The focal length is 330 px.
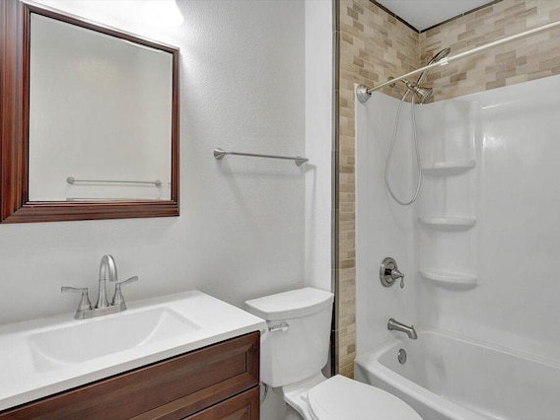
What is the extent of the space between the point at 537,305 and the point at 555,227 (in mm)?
427

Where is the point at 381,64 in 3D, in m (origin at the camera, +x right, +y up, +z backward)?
(0.60, 0.86, -1.98)

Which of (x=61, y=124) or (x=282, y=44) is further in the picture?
(x=282, y=44)

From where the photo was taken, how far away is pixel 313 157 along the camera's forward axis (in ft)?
5.93

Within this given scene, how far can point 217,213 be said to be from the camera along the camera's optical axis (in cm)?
148

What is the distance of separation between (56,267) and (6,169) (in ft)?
1.15

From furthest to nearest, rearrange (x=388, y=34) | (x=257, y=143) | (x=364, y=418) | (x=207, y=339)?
(x=388, y=34) → (x=257, y=143) → (x=364, y=418) → (x=207, y=339)

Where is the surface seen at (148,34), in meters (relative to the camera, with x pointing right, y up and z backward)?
(-0.52, 0.69, -1.28)

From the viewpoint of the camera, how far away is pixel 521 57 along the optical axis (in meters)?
1.88

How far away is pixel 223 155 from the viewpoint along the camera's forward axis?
148 centimetres

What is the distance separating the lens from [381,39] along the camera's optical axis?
1990 mm

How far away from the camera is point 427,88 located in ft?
7.54

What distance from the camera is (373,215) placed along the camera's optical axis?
6.25 ft

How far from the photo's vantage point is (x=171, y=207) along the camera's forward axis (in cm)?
132

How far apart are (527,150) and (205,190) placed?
175 centimetres

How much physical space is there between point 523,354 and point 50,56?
2556mm

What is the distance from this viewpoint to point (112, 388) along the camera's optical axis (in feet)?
2.57

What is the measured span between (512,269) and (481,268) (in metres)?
0.16

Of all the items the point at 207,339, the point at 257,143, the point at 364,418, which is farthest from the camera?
the point at 257,143

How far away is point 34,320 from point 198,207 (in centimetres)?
69

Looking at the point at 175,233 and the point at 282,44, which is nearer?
the point at 175,233

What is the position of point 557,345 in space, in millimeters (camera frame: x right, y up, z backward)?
(1424, -697, -1750)

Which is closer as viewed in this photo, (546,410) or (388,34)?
(546,410)
